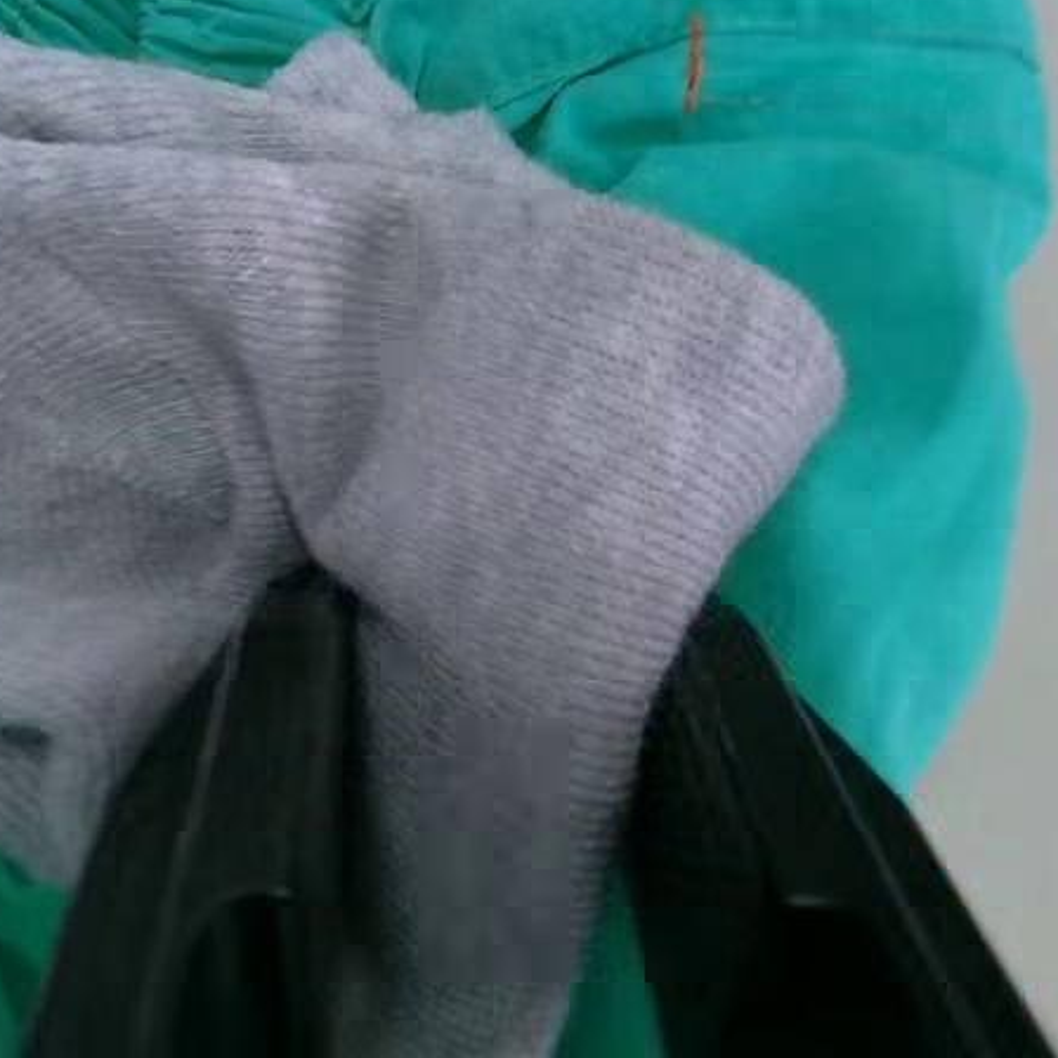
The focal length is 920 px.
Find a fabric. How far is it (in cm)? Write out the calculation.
Position in the image: (74, 343)
Opposite edges: (15, 852), (418, 114)
Apparent size = sqrt((418 - 15)^2 + (852 - 114)^2) = 841 px
Real size ≈ 8.4 cm
Depth = focal length * real size / apparent size = 920 * 8.4 / 841 = 9.2 cm
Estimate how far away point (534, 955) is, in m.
0.07
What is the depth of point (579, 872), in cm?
7.0
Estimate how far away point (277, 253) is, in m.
0.08
